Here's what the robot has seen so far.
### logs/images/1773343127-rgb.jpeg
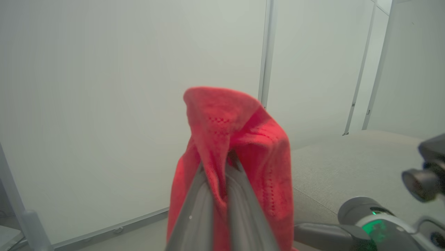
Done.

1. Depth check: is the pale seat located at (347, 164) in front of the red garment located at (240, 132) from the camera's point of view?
no
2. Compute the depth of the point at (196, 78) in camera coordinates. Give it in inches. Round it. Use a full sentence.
The scene depth at the point at (196, 78) is 27 inches.
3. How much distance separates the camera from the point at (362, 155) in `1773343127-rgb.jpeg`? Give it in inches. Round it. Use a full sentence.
The point at (362, 155) in `1773343127-rgb.jpeg` appears at a camera distance of 26 inches.
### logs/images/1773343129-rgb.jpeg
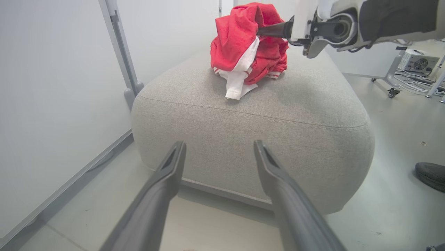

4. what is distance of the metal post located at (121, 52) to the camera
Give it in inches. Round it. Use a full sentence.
The distance between the camera and the metal post located at (121, 52) comes out to 24 inches.
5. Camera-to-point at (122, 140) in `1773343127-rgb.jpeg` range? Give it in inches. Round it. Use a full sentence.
In camera coordinates, the point at (122, 140) in `1773343127-rgb.jpeg` has a depth of 24 inches.
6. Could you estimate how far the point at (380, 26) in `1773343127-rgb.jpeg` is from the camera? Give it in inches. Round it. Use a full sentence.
From the lens, the point at (380, 26) in `1773343127-rgb.jpeg` is about 45 inches away.
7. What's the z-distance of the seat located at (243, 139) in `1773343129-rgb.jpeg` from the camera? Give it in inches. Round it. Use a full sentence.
The seat located at (243, 139) in `1773343129-rgb.jpeg` sits 13 inches from the camera.
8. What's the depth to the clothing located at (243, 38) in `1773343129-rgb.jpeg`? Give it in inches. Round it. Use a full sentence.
The clothing located at (243, 38) in `1773343129-rgb.jpeg` has a depth from the camera of 11 inches.
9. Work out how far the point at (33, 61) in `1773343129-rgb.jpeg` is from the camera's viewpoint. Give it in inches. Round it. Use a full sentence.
The distance between the lens and the point at (33, 61) in `1773343129-rgb.jpeg` is 15 inches.
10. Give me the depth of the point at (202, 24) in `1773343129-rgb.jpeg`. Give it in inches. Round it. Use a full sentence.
Relative to the camera, the point at (202, 24) in `1773343129-rgb.jpeg` sits at a depth of 45 inches.
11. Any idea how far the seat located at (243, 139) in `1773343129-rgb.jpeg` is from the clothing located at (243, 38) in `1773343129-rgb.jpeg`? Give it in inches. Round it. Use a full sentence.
The distance separating the seat located at (243, 139) in `1773343129-rgb.jpeg` and the clothing located at (243, 38) in `1773343129-rgb.jpeg` is roughly 7 inches.
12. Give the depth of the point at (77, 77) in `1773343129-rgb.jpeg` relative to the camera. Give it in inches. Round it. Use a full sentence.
Looking through the camera, the point at (77, 77) in `1773343129-rgb.jpeg` is about 19 inches away.
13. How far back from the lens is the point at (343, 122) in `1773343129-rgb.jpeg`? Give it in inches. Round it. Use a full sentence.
The point at (343, 122) in `1773343129-rgb.jpeg` is at a depth of 12 inches.
